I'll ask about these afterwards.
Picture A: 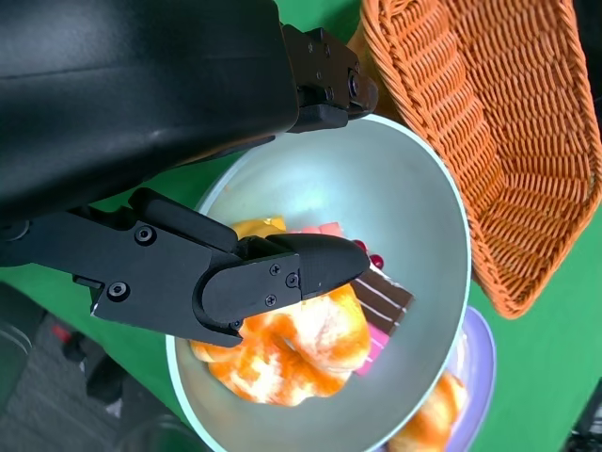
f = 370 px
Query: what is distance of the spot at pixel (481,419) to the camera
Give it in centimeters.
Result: around 40.8 cm
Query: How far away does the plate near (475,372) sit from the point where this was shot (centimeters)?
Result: around 41.2 cm
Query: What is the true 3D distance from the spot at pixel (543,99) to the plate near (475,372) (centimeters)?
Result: around 29.3 cm
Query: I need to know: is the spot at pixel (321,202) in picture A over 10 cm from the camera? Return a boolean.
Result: true
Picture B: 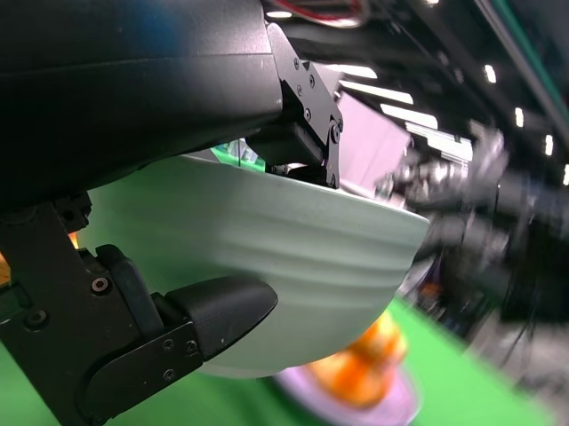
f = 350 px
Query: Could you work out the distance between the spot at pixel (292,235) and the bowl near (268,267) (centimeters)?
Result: around 1.2 cm
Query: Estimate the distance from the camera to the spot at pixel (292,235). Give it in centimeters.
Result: around 10.5 cm
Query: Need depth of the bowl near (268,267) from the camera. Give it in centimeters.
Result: around 10.6 cm
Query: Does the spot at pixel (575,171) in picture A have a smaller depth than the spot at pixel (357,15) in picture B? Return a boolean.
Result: true
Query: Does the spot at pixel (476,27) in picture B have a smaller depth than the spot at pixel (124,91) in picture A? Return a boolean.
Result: false
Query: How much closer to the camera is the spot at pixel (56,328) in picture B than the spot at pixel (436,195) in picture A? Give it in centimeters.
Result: 18.2 cm
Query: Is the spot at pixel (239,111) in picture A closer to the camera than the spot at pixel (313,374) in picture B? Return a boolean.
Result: true
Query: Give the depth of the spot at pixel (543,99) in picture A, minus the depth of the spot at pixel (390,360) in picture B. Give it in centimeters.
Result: -7.2 cm
